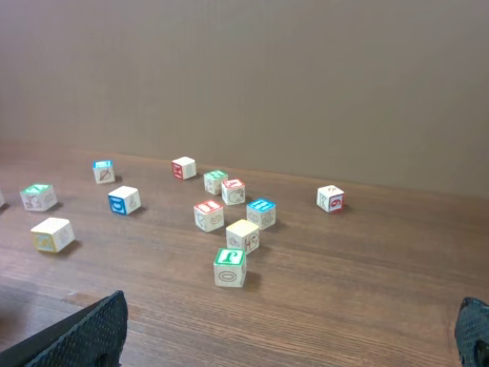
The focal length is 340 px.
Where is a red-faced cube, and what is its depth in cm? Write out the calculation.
Position in the image: (207, 209)
Endpoints: (206, 201), (212, 231)
Apparent size = √((212 - 206)² + (231 - 201)²) = 31 px
Physical size ≈ 4.2 cm
Distance from the camera = focal length · physical size / apparent size = 340 · 4.2 / 31 = 46.1 cm
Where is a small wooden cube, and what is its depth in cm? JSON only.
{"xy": [54, 231], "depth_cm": 40.2}
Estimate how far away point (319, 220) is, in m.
0.500
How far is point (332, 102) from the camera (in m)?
0.579
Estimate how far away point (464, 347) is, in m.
0.091
